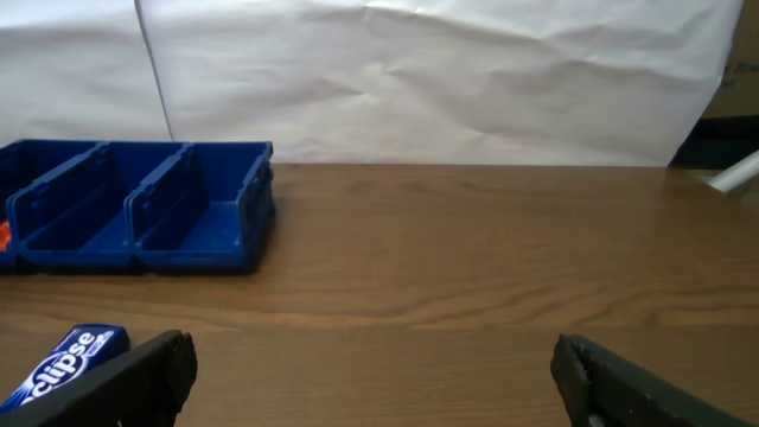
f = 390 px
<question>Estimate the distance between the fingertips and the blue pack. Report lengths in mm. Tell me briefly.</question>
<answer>About 264 mm.</answer>
